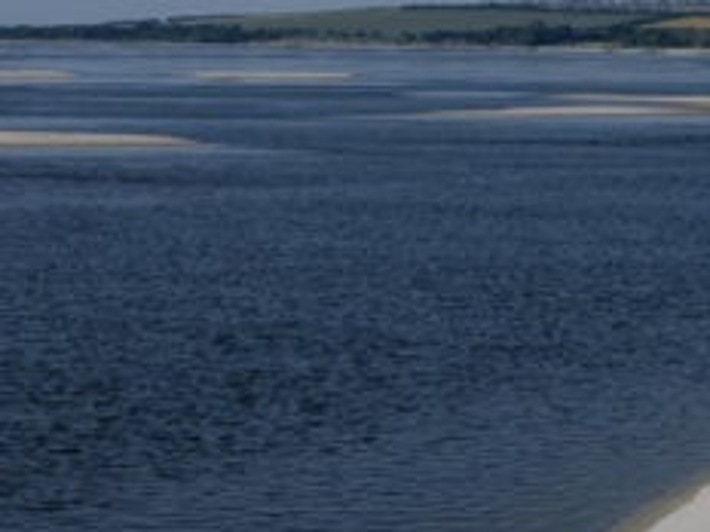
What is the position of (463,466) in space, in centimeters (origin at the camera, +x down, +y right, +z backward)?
(215, 116, -2086)

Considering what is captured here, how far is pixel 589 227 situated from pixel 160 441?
1051 inches

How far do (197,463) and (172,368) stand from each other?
641 cm

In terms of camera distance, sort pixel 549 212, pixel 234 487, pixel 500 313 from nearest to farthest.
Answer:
pixel 234 487, pixel 500 313, pixel 549 212

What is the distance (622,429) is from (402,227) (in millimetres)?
25876

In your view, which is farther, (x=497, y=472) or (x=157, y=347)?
(x=157, y=347)

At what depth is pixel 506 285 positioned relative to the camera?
36622 millimetres

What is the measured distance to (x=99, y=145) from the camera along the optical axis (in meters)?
81.6

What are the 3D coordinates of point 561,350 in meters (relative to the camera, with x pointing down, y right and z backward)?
(1.24, 3.06, -28.83)

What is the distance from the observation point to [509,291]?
35.7 metres

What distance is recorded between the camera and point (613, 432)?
22538 mm

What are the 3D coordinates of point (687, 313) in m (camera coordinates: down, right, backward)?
(0.78, 5.56, -32.43)

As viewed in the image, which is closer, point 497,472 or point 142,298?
point 497,472

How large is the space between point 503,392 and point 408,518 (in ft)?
22.2

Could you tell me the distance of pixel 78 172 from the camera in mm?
67473

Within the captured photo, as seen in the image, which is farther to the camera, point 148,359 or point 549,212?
point 549,212

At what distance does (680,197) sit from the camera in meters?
56.5

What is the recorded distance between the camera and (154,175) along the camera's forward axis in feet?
216

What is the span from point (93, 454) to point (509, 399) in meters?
5.70

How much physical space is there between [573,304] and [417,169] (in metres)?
36.2

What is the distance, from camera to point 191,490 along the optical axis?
2001 centimetres

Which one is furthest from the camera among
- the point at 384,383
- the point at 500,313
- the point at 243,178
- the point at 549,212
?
the point at 243,178

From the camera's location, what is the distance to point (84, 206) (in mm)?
55158
